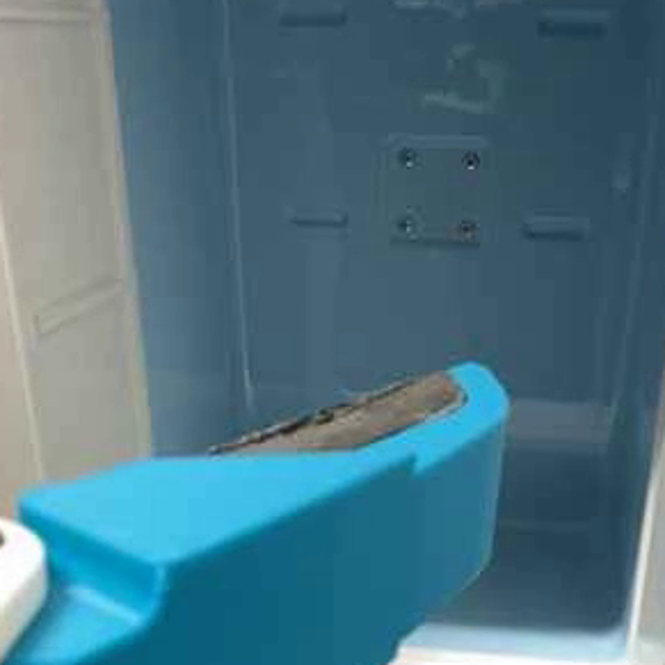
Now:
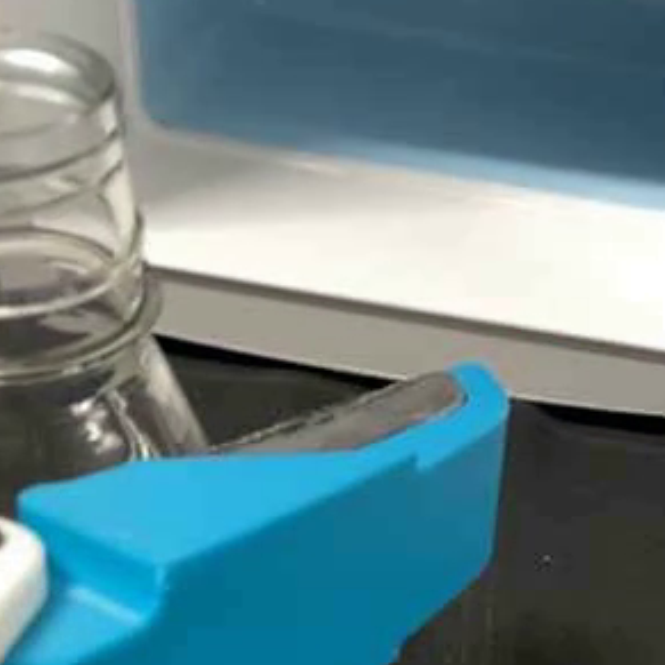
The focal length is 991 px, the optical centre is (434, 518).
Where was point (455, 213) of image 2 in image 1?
out of view
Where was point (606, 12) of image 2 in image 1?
[526, 483]
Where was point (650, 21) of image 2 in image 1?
[560, 488]
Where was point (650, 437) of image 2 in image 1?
out of view
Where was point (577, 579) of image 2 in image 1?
out of view
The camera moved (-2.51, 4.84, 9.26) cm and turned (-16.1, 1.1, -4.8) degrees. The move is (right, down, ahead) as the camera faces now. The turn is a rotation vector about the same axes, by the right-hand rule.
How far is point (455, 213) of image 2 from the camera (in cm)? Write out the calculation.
Match in image 1: out of view, so can't triangulate
Estimated depth ~ 33.0 cm
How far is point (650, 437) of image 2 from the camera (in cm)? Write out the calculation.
Match in image 1: out of view, so can't triangulate
Estimated depth ~ 29.6 cm
